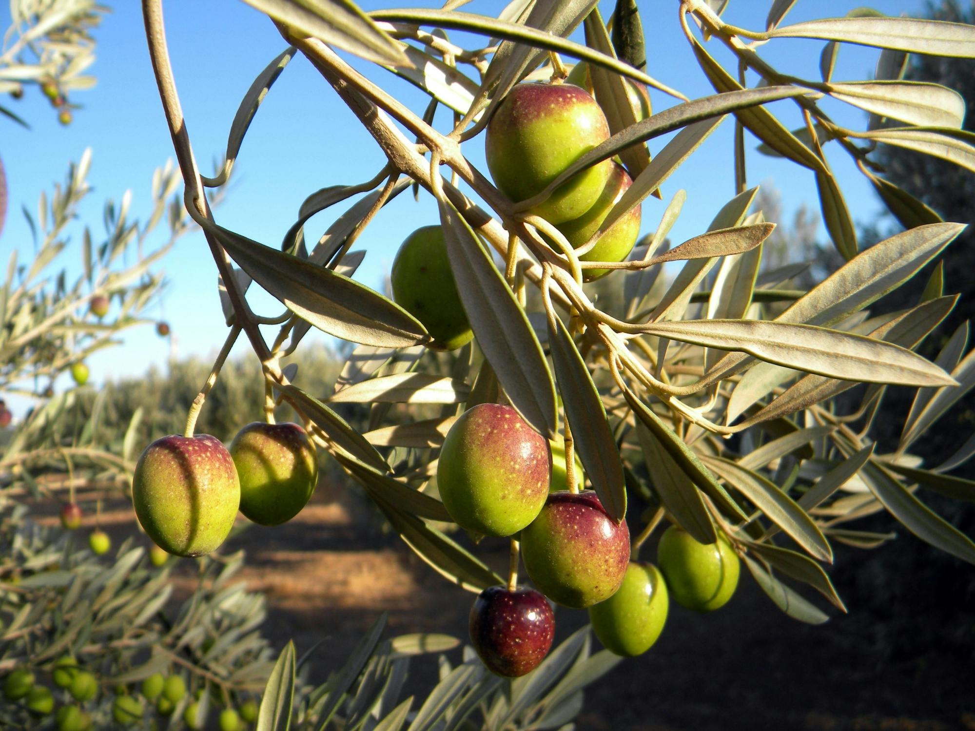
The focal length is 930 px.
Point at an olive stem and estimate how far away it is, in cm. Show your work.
Position in the image: (210, 380)
Endpoints: (183, 434), (237, 324)
Apparent span = sqrt((237 - 183)^2 + (434 - 324)^2) = 123 px
Actual span: about 2.0 cm
Distance = focal length * actual span / apparent span = 930 * 2.0 / 123 = 15.1 cm
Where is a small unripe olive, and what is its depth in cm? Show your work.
Position in the image: (430, 287)
Endpoints: (410, 234), (452, 349)
Apparent span = sqrt((452 - 410)^2 + (349 - 234)^2) = 122 px
Actual span: about 2.2 cm
Distance = focal length * actual span / apparent span = 930 * 2.2 / 122 = 16.8 cm
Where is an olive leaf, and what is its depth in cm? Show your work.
Position in the image: (806, 349)
Endpoints: (622, 328), (952, 378)
Apparent span = sqrt((952 - 622)^2 + (378 - 328)^2) = 334 px
Actual span: about 4.7 cm
Distance = focal length * actual span / apparent span = 930 * 4.7 / 334 = 13.1 cm
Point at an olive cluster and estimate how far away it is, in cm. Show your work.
Position in the image: (513, 449)
Endpoints: (517, 88), (542, 659)
Apparent span = sqrt((542 - 517)^2 + (659 - 88)^2) = 572 px
Actual span: about 9.2 cm
Distance = focal length * actual span / apparent span = 930 * 9.2 / 572 = 15.0 cm
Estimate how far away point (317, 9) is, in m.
0.109
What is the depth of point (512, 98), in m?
0.147
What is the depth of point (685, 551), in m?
0.210
